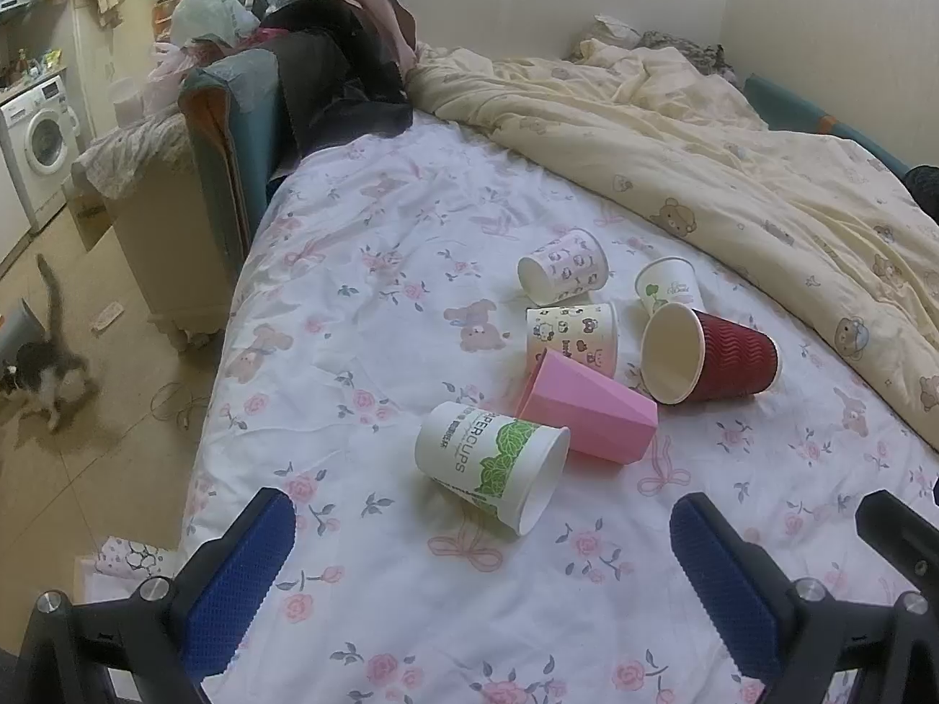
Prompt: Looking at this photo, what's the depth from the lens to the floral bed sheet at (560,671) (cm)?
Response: 21.2 cm.

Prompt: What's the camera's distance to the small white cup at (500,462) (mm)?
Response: 245 mm.

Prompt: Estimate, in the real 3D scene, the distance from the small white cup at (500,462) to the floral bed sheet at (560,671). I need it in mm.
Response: 133 mm.

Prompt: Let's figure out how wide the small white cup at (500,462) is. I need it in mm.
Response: 56 mm.

